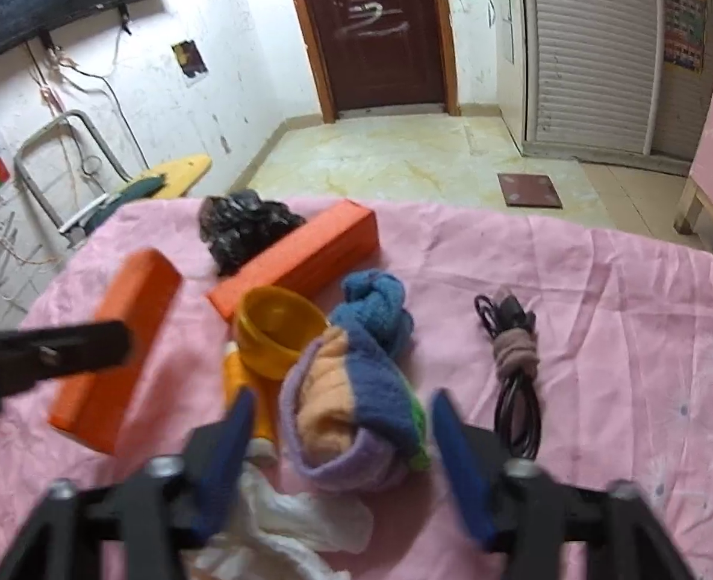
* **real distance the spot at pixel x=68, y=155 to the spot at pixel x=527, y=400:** 1250 mm
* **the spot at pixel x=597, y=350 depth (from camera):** 137 mm
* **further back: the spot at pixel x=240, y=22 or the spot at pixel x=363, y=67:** the spot at pixel x=363, y=67
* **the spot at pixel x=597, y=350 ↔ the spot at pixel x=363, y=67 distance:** 2469 mm
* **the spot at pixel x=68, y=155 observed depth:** 821 mm
